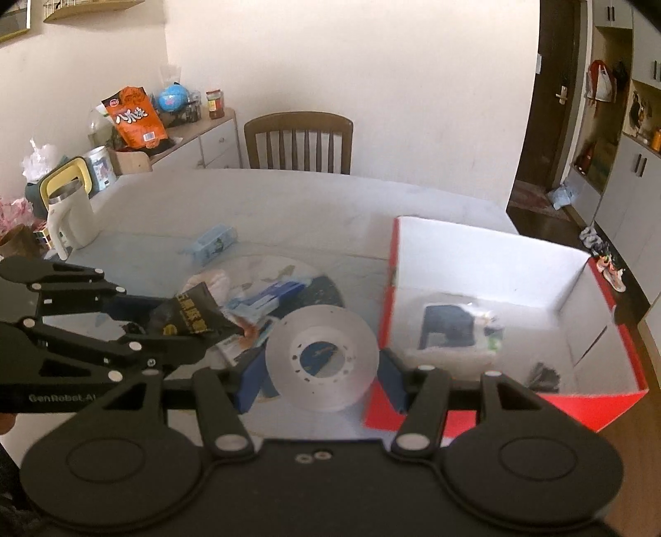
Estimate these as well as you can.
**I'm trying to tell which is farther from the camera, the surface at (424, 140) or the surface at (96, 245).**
the surface at (424, 140)

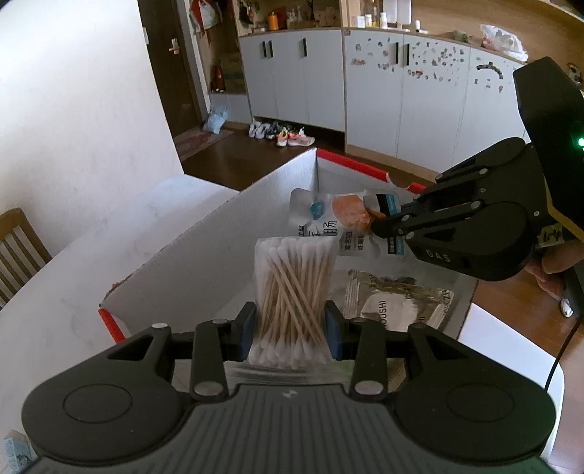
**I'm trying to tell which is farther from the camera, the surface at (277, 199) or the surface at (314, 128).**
the surface at (314, 128)

